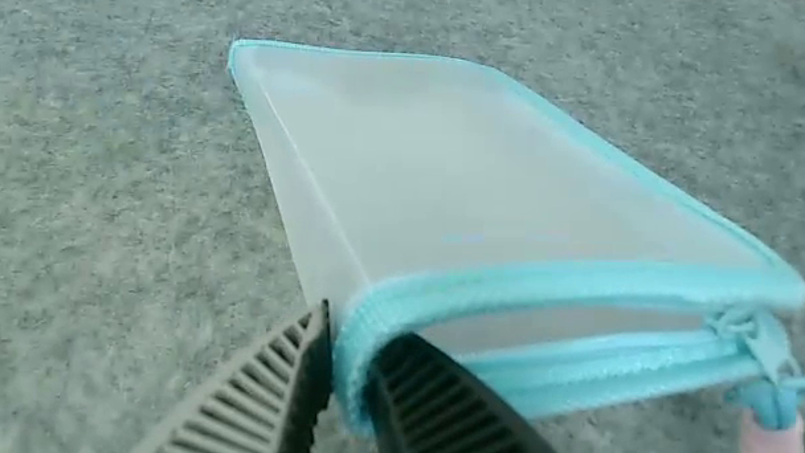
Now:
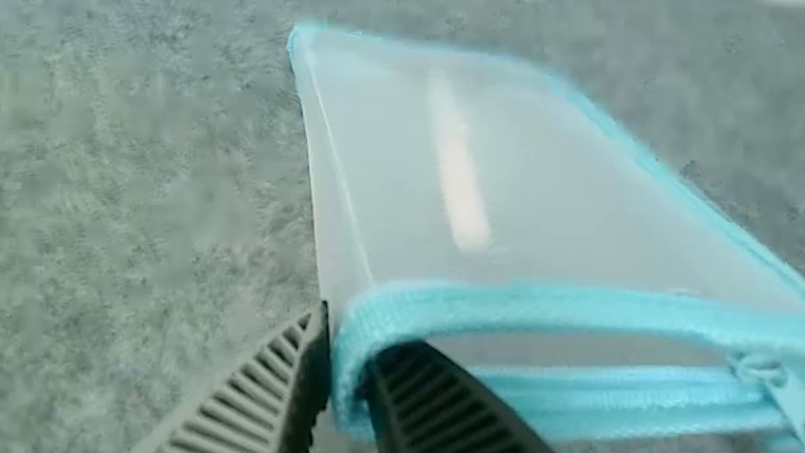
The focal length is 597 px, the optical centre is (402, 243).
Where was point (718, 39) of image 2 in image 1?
[619, 18]
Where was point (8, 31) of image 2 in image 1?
out of view
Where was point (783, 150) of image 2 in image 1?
[685, 122]
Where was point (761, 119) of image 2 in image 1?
[663, 94]
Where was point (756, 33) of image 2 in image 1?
[656, 10]
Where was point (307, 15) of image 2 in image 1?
[206, 20]
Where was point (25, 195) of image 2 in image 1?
out of view
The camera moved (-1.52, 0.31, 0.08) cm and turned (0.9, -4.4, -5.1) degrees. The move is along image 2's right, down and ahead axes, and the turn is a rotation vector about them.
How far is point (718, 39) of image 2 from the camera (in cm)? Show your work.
In image 1: (619, 18)
Lens distortion: small
Corrected for the turn = (619, 18) rotated by (-0.9, 4.4, 5.1) degrees = (691, 44)
Disparity in x = 691 - 718 = -27 px
Pixels from centre = 691 - 402 = 289 px
Depth = (focal length * move right - pixels from centre * move ahead) / disparity = (597 * (-1.52) - 289 * 0.08) / (-27) = (-907.44 - 23.12) / (-27) = -930.56 / (-27) = 34.5 cm
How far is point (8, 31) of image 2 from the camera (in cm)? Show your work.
In image 1: out of view, so can't triangulate
Depth by eye ≈ 25.2 cm
